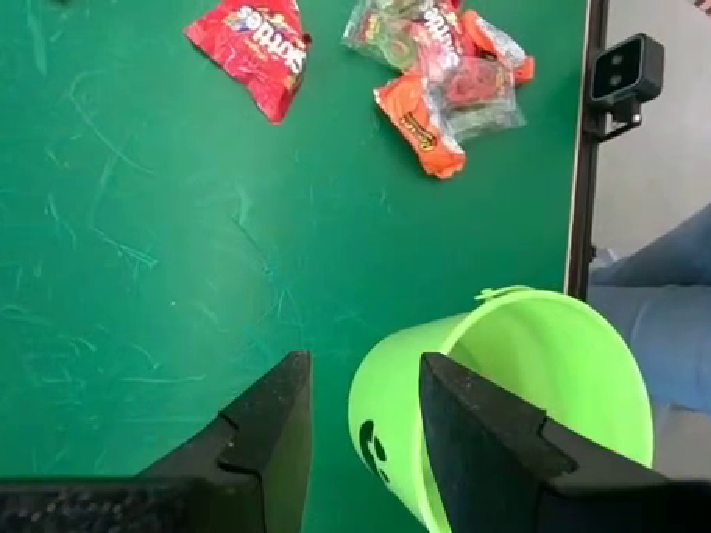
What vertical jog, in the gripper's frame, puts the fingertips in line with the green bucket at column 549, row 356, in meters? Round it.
down: 0.09
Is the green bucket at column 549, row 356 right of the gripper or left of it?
right
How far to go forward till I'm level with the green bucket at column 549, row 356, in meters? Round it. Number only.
0.18
